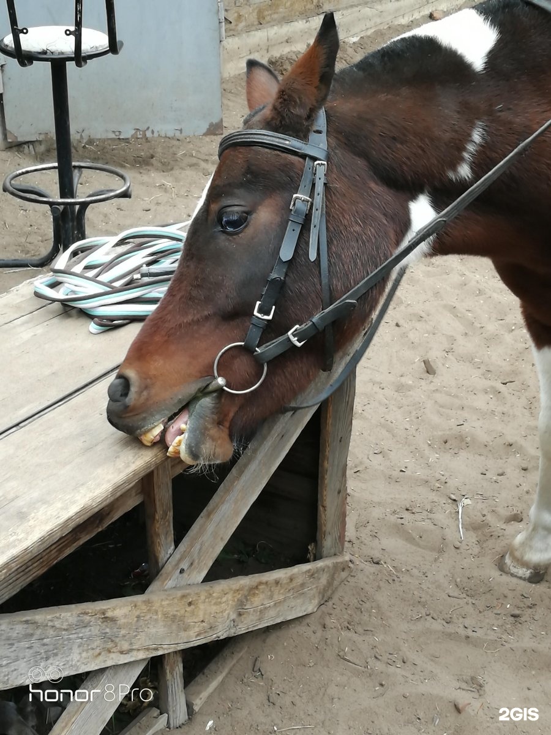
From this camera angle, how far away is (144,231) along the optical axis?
2592 millimetres

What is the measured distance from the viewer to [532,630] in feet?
8.79

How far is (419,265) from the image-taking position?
16.6 feet

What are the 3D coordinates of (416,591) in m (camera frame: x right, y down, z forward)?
(0.53, 0.83, 2.82)

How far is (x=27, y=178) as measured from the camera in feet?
17.6

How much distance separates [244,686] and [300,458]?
0.78 metres

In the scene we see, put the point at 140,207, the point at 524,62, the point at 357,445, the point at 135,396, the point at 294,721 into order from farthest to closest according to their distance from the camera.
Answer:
the point at 140,207
the point at 357,445
the point at 294,721
the point at 524,62
the point at 135,396

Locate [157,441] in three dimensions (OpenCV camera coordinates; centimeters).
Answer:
(-27, 17, 174)

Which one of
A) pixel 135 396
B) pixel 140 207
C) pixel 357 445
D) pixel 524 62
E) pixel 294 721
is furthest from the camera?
pixel 140 207

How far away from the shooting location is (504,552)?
3.04 m

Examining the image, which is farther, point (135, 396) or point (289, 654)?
point (289, 654)

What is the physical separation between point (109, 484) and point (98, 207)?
3.89m

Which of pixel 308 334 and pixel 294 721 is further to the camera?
pixel 294 721

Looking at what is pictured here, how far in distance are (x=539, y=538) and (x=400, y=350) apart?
62.6 inches

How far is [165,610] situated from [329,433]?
824 millimetres

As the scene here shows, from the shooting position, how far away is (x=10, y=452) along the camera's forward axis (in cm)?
173

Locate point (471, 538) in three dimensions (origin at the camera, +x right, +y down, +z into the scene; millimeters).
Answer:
(803, 700, 3105)

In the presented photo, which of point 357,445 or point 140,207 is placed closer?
point 357,445

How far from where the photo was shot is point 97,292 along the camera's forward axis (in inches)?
89.6

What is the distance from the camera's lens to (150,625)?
6.46 feet

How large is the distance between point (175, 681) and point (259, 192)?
1417 millimetres

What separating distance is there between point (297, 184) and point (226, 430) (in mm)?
573

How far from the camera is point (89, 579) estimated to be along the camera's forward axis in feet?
9.01
